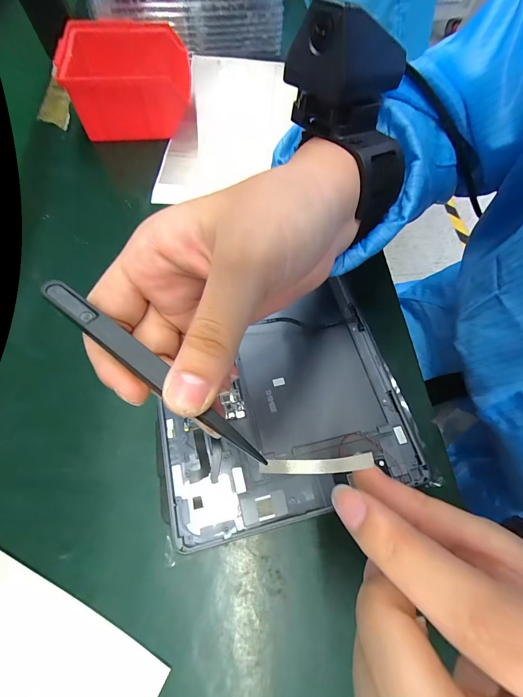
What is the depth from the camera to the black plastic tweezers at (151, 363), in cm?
12.0
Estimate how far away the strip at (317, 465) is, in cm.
11.6
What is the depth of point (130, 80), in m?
0.33
